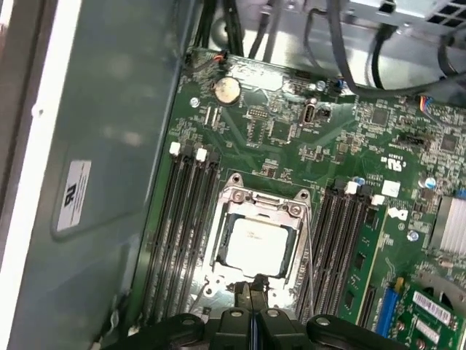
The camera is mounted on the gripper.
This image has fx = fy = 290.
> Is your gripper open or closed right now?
Closed, or nearly so
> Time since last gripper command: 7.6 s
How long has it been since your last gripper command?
7.6 seconds
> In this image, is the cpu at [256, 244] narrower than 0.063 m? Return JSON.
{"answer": true}
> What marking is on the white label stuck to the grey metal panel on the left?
The letters "RU" in a mirrored-R style logo
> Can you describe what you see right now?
I see the inside of a computer case with a green circuit board, a square metal-framed processor socket, dark memory slots on both sides of it, and my black gripper at the bottom.
